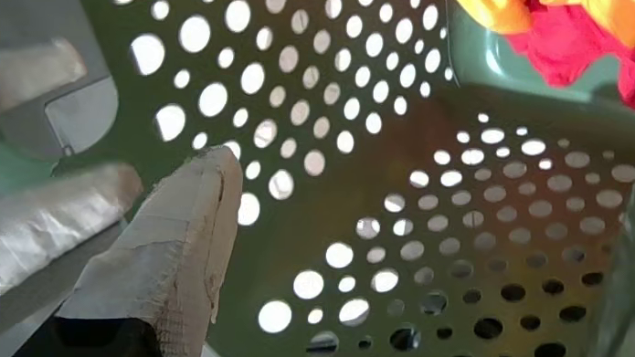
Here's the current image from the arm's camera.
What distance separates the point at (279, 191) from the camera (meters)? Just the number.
0.388
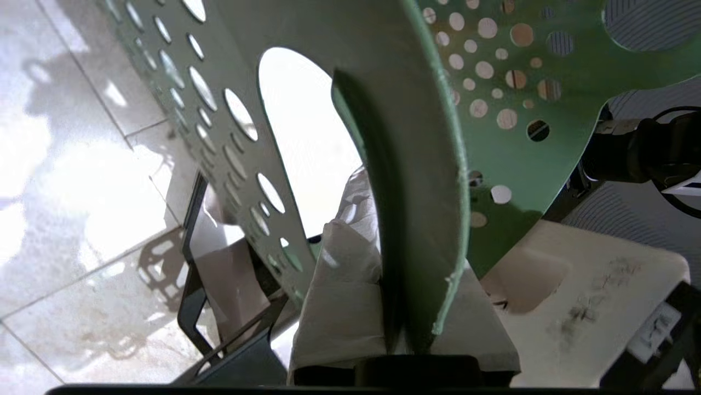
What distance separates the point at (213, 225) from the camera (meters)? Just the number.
0.545
